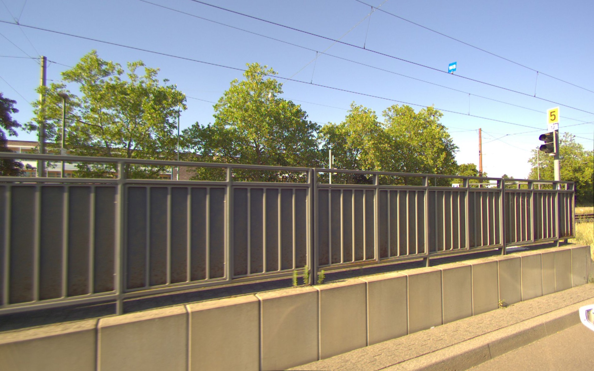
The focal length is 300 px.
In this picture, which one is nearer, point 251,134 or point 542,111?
point 542,111

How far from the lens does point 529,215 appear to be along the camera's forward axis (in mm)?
4326

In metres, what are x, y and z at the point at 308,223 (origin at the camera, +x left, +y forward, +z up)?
(-0.08, 2.58, -0.29)

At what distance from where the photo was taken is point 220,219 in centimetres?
225

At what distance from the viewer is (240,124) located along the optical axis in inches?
1052

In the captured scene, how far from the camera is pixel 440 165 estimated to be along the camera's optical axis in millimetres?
42373

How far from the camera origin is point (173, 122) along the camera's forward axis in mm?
26395

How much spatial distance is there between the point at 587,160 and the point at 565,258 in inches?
3438

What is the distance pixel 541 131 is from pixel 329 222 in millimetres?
8498

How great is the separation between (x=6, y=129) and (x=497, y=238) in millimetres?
39351

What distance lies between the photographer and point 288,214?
251 centimetres

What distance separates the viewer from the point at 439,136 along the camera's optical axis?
37994mm

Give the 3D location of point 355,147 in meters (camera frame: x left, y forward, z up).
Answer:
(-6.79, 37.11, 4.74)

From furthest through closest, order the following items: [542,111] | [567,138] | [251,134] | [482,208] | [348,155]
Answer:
[567,138] → [348,155] → [251,134] → [542,111] → [482,208]

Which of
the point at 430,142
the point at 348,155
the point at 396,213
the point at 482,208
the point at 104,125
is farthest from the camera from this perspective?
the point at 430,142

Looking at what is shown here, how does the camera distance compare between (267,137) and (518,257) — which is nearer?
(518,257)

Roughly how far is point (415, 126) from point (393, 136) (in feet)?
10.5

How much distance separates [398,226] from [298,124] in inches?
1106

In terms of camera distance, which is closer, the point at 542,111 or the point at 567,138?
the point at 542,111

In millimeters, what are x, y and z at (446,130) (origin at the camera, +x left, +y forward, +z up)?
(-18926, 39246, 7066)

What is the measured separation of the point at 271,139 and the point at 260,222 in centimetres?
2777

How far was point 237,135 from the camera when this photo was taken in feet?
88.9

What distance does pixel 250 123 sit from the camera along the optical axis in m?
26.3
